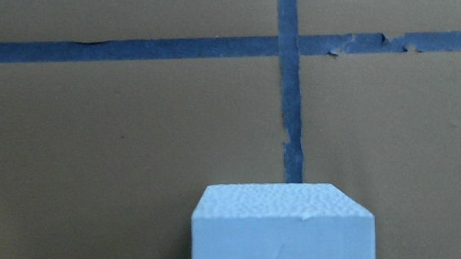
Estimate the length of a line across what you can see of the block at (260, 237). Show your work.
Physical size ≈ 6.1 cm
Edges: (192, 237), (374, 237)
Size in the image = 374 - 192 = 182 px
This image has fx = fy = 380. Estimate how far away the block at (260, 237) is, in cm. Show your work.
Distance from the camera = focal length · physical size / size in the image = 380 · 6.1 / 182 = 12.7 cm
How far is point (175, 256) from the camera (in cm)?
17.7
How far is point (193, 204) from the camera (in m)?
0.179
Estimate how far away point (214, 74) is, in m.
0.183
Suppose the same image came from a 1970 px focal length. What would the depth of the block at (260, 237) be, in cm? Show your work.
Distance from the camera = focal length · physical size / size in the image = 1970 · 6.1 / 182 = 66.0 cm
